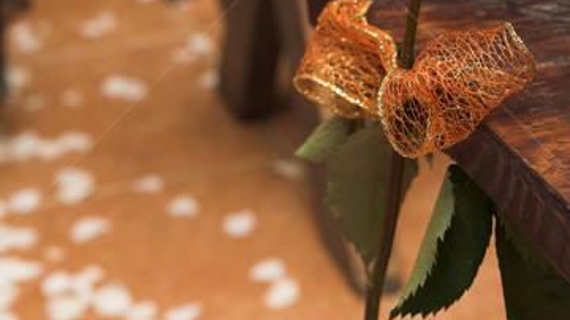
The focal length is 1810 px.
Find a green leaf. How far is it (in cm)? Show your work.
Location: (448, 247)
Endpoints: (423, 317), (474, 182)
Span in pixels = √((474 - 423)² + (317 - 182)²) = 144 px
Physical span ≈ 6.3 cm
Distance = focal length · physical span / span in pixels = 1810 · 6.3 / 144 = 79.2 cm
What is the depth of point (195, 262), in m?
1.238
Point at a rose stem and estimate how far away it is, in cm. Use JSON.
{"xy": [406, 65], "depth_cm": 80.5}
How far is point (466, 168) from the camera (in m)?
0.796
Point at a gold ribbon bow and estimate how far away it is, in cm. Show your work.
Location: (418, 91)
Endpoints: (301, 65), (532, 78)
Span in pixels = √((532 - 301)² + (78 - 65)²) = 231 px
Physical span ≈ 10.2 cm
Distance = focal length · physical span / span in pixels = 1810 · 10.2 / 231 = 79.9 cm
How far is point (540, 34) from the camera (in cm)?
84.2
